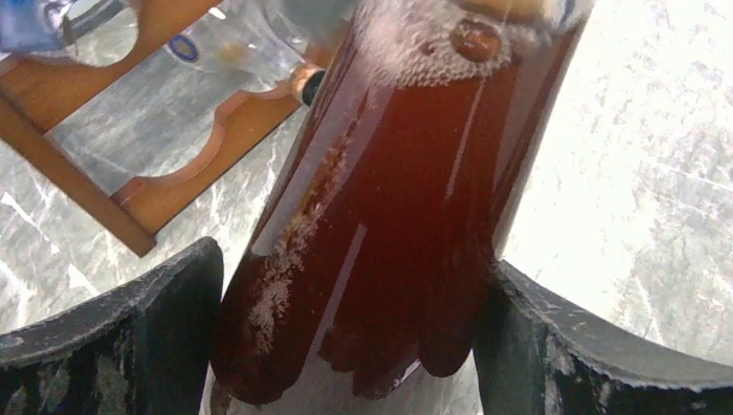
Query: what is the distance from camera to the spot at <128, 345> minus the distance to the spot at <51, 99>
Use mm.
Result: -179 mm.
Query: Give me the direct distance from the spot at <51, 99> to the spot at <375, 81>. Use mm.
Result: 242 mm.
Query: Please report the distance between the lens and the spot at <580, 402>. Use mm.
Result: 73 mm.
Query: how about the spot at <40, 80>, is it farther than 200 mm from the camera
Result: Yes.
